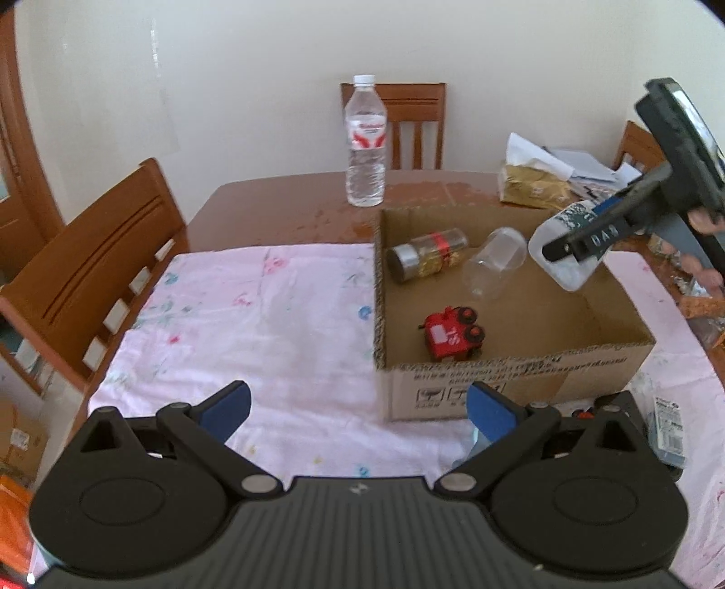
The estimated depth of the open cardboard box at (512, 376) from the camera is 22.3 cm.
The distance separating the pink cloth at (254, 312) and the open cardboard box at (512, 376) is roughly 27.3 cm.
Of the gold tissue pack at (532, 185) and the pink cloth at (254, 312), the one in front from the camera's view is the pink cloth.
Checking the point at (481, 109) against the red toy truck at (453, 333), the farther from the camera turns out to be the point at (481, 109).
The segment joining the gold tissue pack at (532, 185) and the cotton swab tub at (572, 275) has a length of 35.7 cm.
The estimated distance from the point at (278, 144) to the red toy truck at (453, 333) is 121.1 cm.
In camera coordinates, the cotton swab tub at (572, 275) has a depth of 24.0 cm.
From the lens, the point at (278, 144) is about 121.3 cm away.
